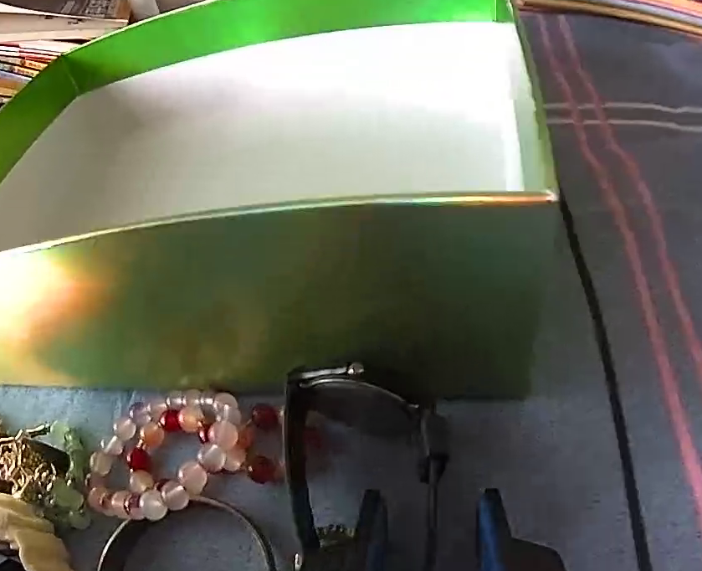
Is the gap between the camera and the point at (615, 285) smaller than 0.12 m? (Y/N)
N
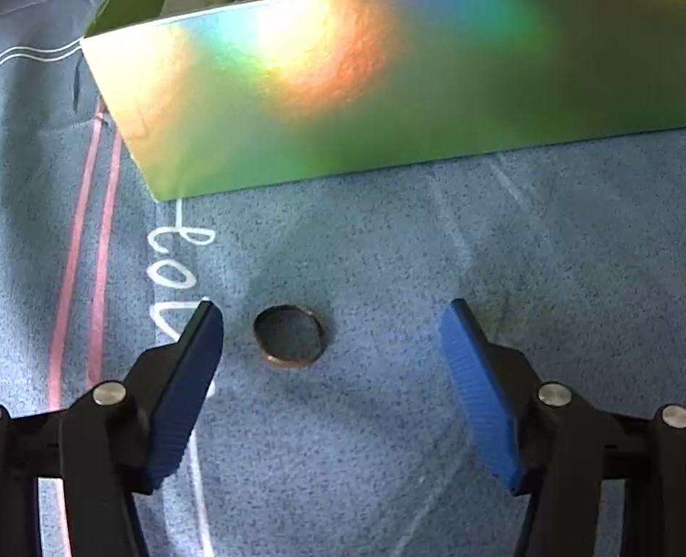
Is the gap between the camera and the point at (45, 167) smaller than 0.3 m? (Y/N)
Y
